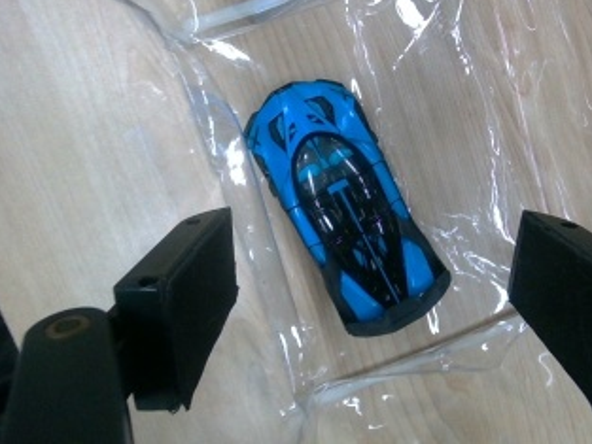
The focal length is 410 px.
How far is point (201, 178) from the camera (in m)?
0.25
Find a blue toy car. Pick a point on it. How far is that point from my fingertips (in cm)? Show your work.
Where the fingertips would meet: at (364, 240), depth ≈ 11.2 cm
Blue toy car: at (311, 140), depth ≈ 22.8 cm
Ahead = object depth - fingertip depth = 22.8 - 11.2 = 11.6 cm
Right of the fingertips ≈ -2.0 cm
Down from the fingertips ≈ -4.9 cm
Total distance = √(ahead² + right² + down²) = √(11.6² + (-2.0)² + (-4.9)²) = 12.8 cm
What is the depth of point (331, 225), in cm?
23.1
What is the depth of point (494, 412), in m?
0.29
